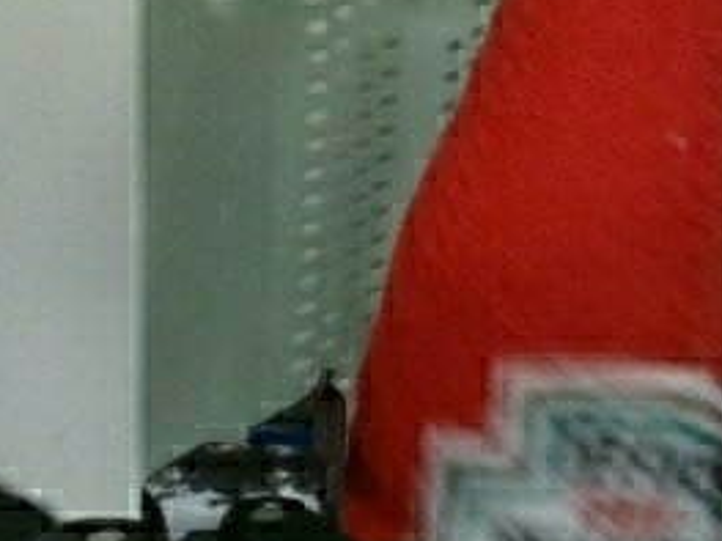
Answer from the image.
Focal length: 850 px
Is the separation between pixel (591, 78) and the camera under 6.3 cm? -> No.
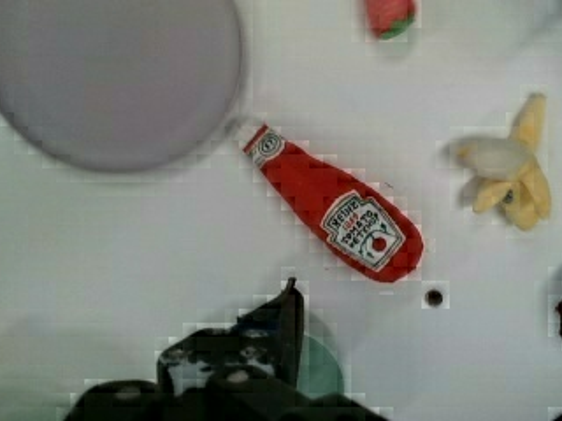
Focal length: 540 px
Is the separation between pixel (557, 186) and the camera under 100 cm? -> Yes.
